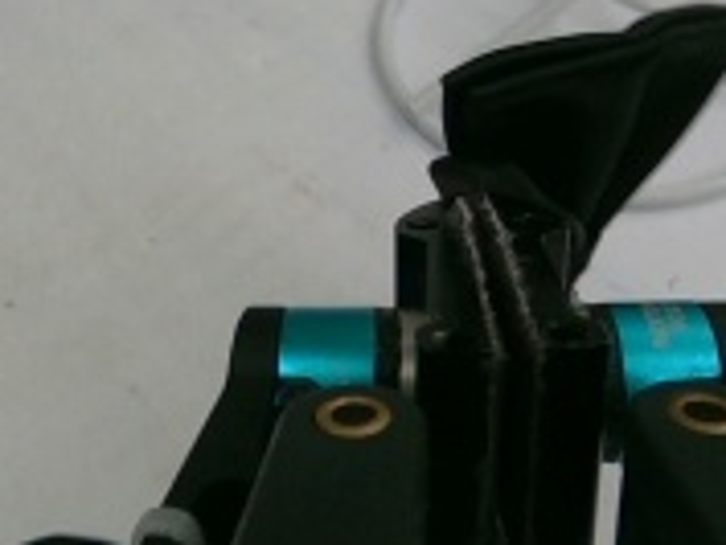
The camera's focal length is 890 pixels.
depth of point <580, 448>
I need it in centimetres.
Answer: 8.4 centimetres
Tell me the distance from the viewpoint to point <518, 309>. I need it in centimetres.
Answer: 8.8 centimetres
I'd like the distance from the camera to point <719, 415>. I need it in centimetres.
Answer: 7.2 centimetres
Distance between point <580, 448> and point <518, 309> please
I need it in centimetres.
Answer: 1.4 centimetres
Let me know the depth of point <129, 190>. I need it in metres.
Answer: 0.248 metres
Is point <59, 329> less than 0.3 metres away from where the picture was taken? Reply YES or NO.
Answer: YES
